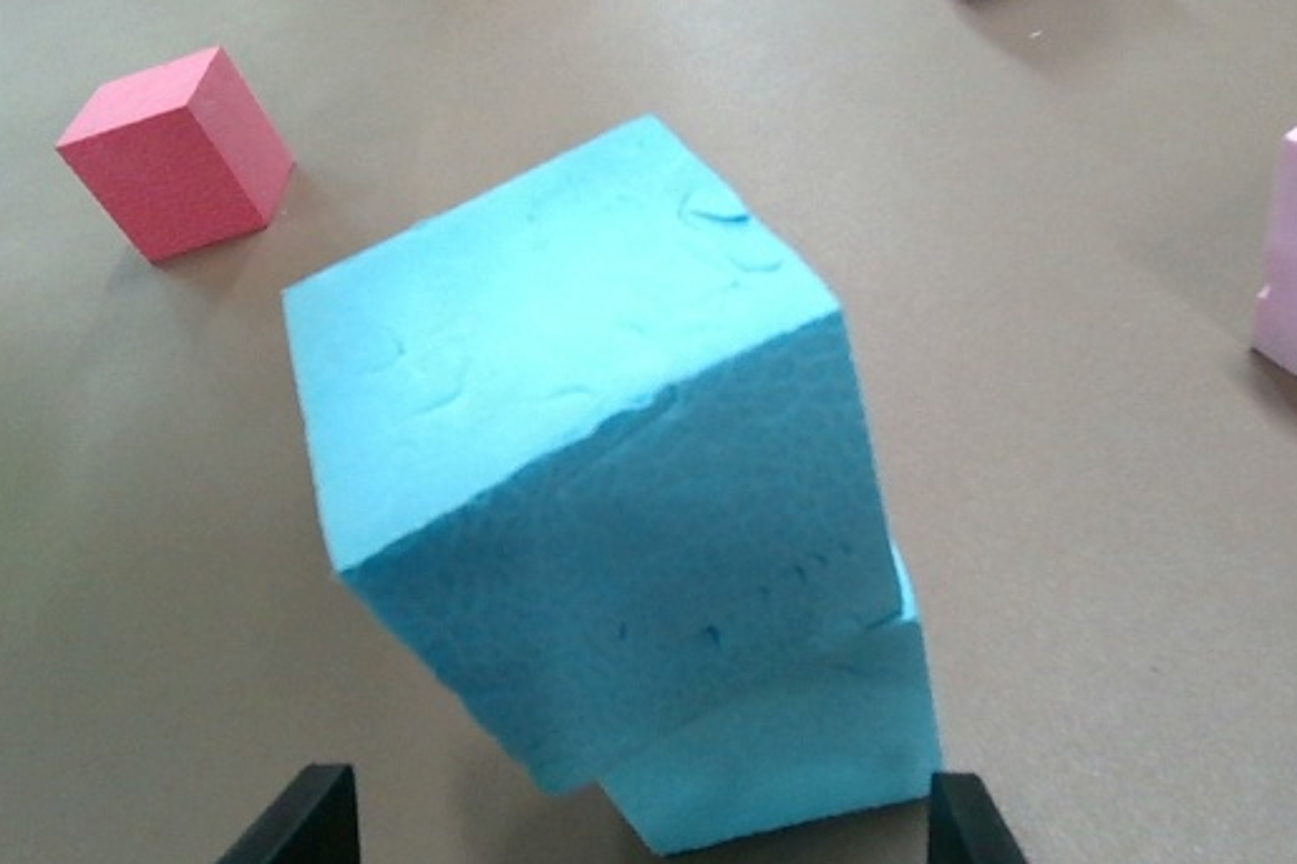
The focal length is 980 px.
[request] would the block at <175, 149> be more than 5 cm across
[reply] Yes.
